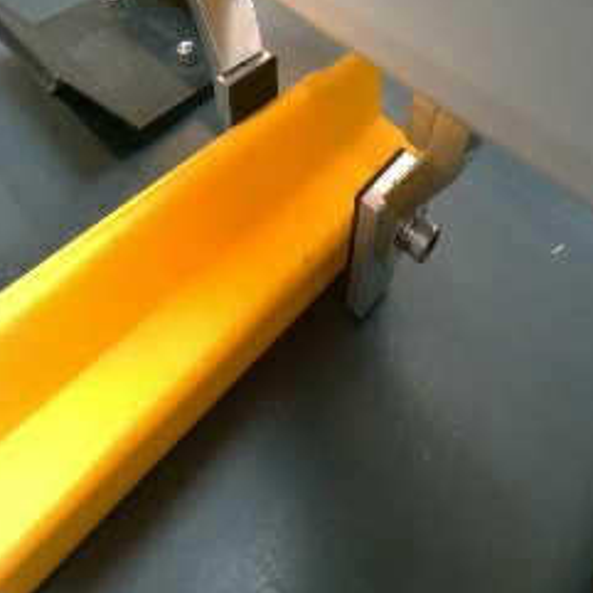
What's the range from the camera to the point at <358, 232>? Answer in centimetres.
12.6 centimetres

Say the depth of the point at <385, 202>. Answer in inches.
4.6 inches

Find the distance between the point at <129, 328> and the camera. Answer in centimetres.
12.0 centimetres

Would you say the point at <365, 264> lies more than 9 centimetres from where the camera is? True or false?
true

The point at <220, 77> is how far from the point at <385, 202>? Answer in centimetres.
7.9 centimetres

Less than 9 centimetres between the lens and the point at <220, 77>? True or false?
false

